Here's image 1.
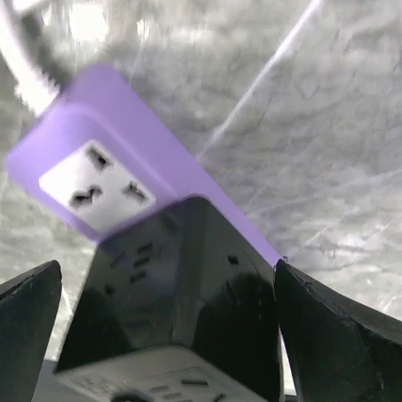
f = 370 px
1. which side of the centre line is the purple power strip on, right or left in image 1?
Left
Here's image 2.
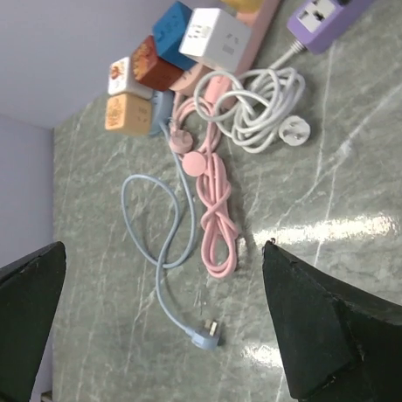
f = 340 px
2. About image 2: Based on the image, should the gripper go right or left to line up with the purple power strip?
Right
